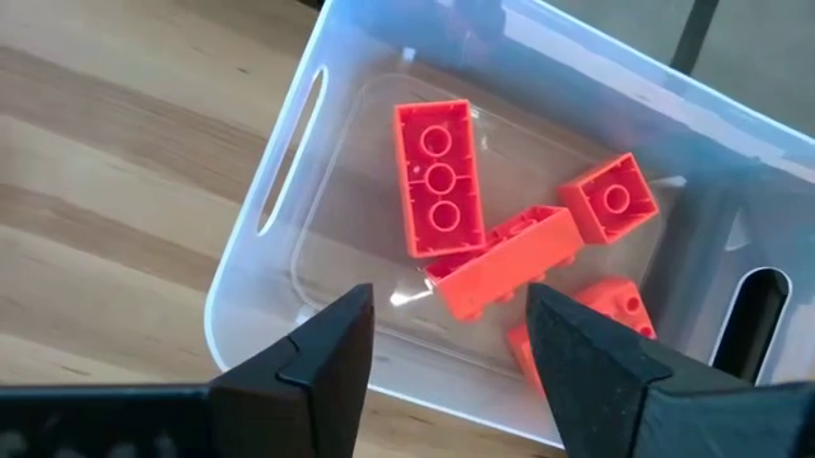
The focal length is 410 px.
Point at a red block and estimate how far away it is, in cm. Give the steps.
Position in the image: (446, 230)
Endpoints: (429, 104), (447, 253)
Size in pixels = sqrt((447 - 429)^2 + (253 - 104)^2) = 150 px
Actual size: about 6.3 cm
Depth = focal length * actual size / size in pixels = 410 * 6.3 / 150 = 17.2 cm
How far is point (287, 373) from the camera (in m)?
0.061
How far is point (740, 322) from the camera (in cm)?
17.8
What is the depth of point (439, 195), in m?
0.177
